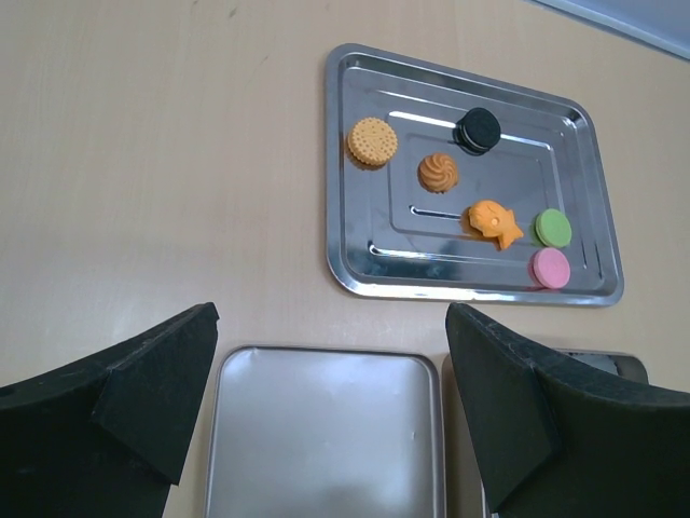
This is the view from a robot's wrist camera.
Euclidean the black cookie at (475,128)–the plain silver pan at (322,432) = 33.9 cm
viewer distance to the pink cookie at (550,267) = 44.1 cm
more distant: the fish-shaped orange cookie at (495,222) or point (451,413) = The fish-shaped orange cookie at (495,222)
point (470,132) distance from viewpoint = 44.6 cm
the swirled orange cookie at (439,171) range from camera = 41.4 cm
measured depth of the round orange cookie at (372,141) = 39.8 cm
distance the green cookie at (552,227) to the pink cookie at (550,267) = 4.7 cm
